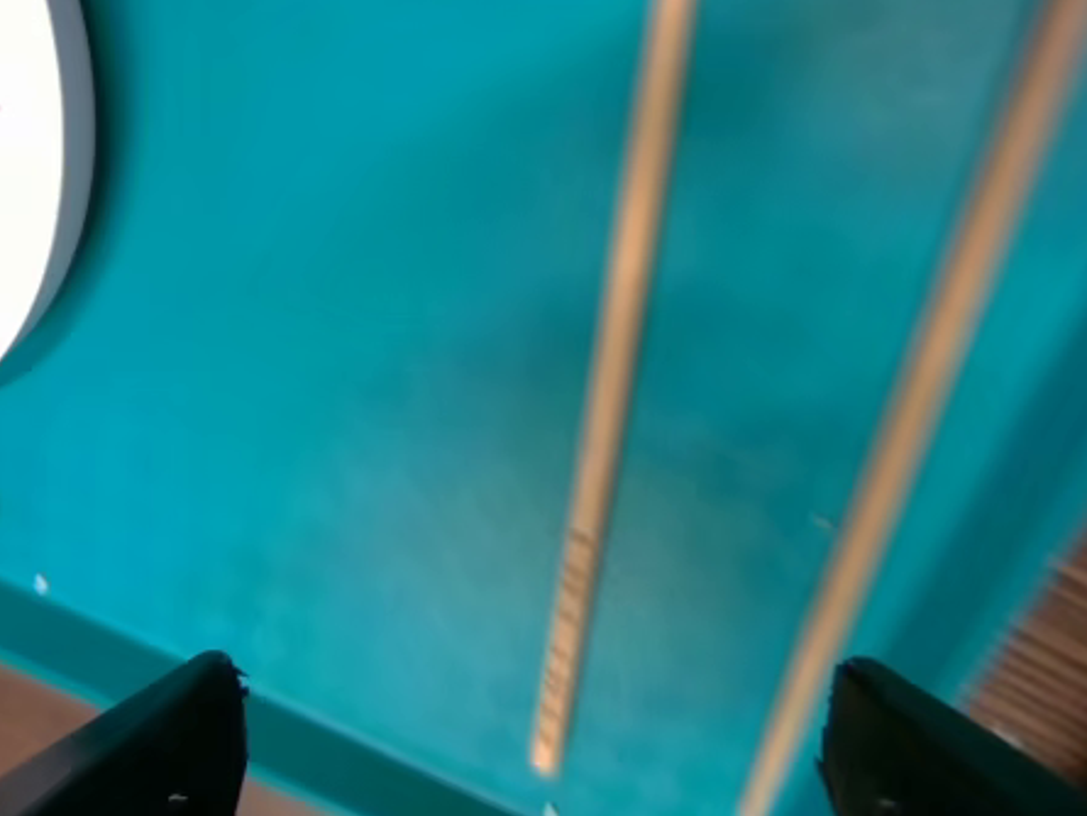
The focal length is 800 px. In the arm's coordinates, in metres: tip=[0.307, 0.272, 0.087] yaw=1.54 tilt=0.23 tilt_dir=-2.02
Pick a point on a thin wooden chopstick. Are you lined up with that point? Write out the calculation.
Thin wooden chopstick: pixel (1063, 28)
Going straight down, the gripper lands at: (620, 437)
Error right in the image ≈ 0.073 m
Error up in the image ≈ 0.083 m
Image right, in the arm's axes = (cos(yaw), sin(yaw)) = (cos(1.54), sin(1.54)) = (0.031, 1.000)
Image up, in the arm's axes = (-sin(yaw), cos(yaw)) = (-1.000, 0.031)
Move = error right × image right + error up × image up = 0.073 × (0.031, 1.000) + 0.083 × (-1.000, 0.031) = (-0.081, 0.076) m
Target = tip + move = (0.307, 0.272) + (-0.081, 0.076) = (0.226, 0.348) m
Distance to move = √((-0.081)² + 0.076²) = 0.111 m
Lined up (within 0.02 m)? 0.111 ≥ 0.02, so no
